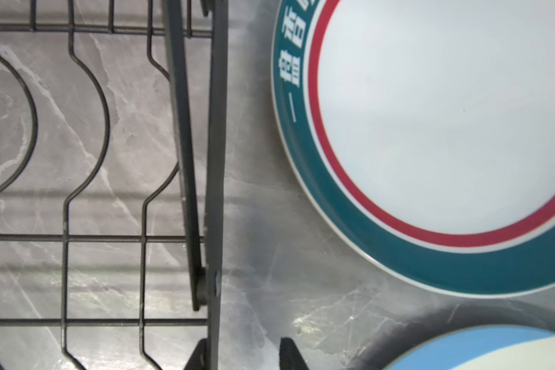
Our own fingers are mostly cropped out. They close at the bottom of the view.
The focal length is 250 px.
[INFO] tool tip to the teal-and-red rimmed plate at (444, 104): 0.15 m
